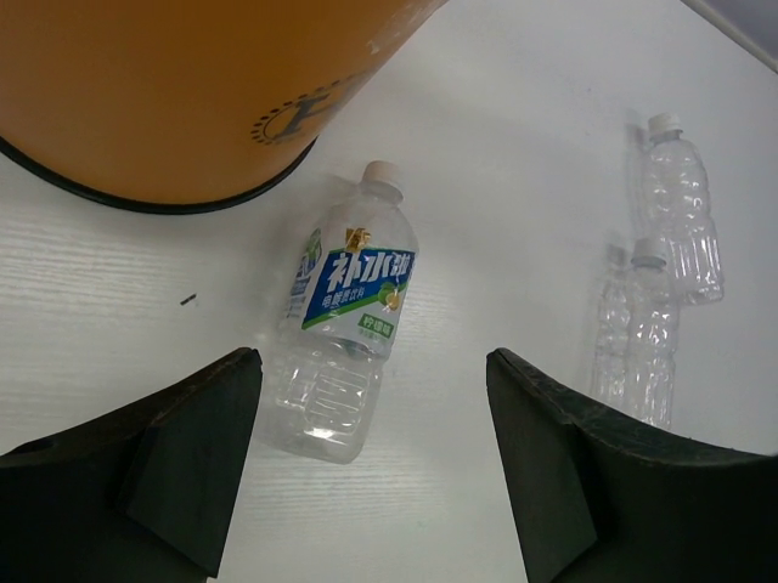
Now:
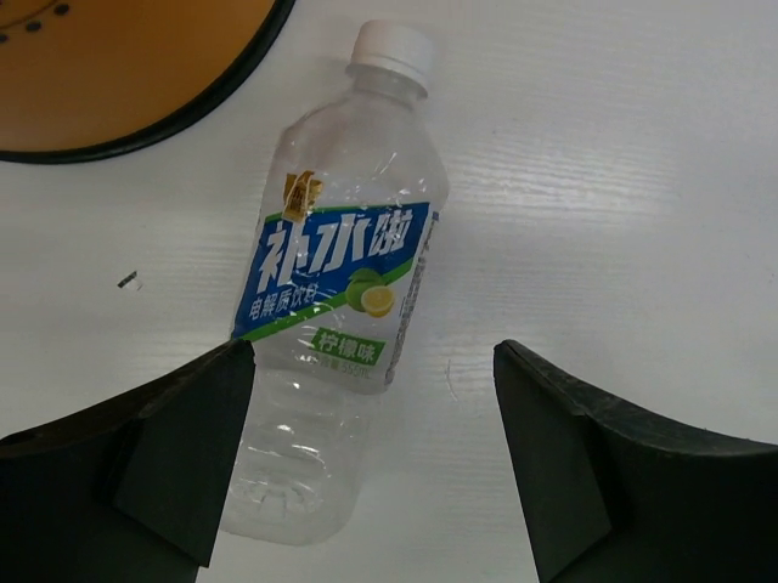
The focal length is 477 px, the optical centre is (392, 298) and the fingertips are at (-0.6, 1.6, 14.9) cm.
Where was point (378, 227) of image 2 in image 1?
[395, 261]
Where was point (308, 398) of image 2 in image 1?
[354, 358]
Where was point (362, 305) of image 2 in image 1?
[386, 302]
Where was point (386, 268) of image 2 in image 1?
[398, 283]
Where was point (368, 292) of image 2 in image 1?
[389, 295]
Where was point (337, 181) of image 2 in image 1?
[376, 234]
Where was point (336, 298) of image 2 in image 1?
[373, 297]
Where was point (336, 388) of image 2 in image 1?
[370, 351]
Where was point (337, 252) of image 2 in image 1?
[375, 271]
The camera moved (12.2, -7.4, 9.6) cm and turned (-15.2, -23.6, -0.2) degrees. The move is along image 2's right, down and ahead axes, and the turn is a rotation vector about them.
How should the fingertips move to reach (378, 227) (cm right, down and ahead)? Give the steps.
In image 1: (395, 261)
Lens distortion: small
With the camera's turn undone = (395, 261) rotated by (15.2, 23.6, 0.2) degrees = (613, 116)
Parallax in x = 613 − 378 = 235 px
Pixels from centre = 613 − 392 = 221 px
Depth = (focal length × move right − pixels from centre × move ahead) ÷ parallax = (477 × 12.2 − 221 × 9.6) ÷ 235 = (5819.4 − 2121.6) ÷ 235 = 3697.8 ÷ 235 = 15.7 cm
Right of the camera = (x − centre x) × depth ÷ focal length = (378 − 392) × 15.7 ÷ 477 = -0.5 cm
Down from the camera = (y − centre y) × depth ÷ focal length = (227 − 298) × 15.7 ÷ 477 = -2.3 cm
From the fingertips = (right, down, depth) − fingertips = (-0.5, -2.3, 15.7) − (-0.6, 1.6, 14.9) = (0.1, -3.9, 0.8) cm
Between the fingers? no
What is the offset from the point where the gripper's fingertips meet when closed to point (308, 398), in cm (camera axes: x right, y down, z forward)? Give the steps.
In image 1: (354, 358)
Lens distortion: small
With the camera's turn undone = (354, 358) rotated by (15.2, 23.6, 0.2) degrees = (558, 229)
Parallax in x = 558 − 308 = 250 px
Pixels from centre = 558 − 392 = 166 px
Depth = (focal length × move right − pixels from centre × move ahead) ÷ parallax = (477 × 12.2 − 166 × 9.6) ÷ 250 = (5819.4 − 1593.6) ÷ 250 = 4225.8 ÷ 250 = 16.9 cm
Right of the camera = (x − centre x) × depth ÷ focal length = (308 − 392) × 16.9 ÷ 477 = -3.0 cm
Down from the camera = (y − centre y) × depth ÷ focal length = (398 − 298) × 16.9 ÷ 477 = 3.5 cm
From the fingertips = (right, down, depth) − fingertips = (-3.0, 3.5, 16.9) − (-0.6, 1.6, 14.9) = (-2.4, 1.9, 2.0) cm
Between the fingers? no
